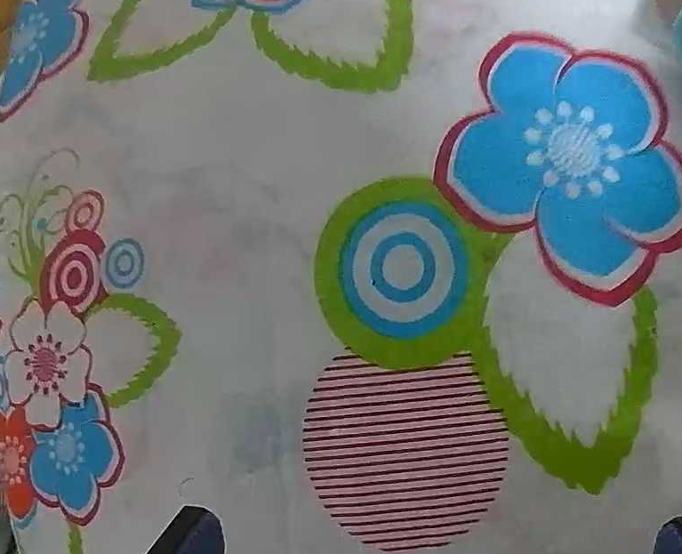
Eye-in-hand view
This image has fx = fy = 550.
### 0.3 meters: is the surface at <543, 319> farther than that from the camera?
no

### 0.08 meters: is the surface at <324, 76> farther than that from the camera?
yes

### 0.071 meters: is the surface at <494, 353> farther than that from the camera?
yes

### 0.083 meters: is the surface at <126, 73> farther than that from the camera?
yes

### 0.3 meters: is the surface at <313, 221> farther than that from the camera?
no

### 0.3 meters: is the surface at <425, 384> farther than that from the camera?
no

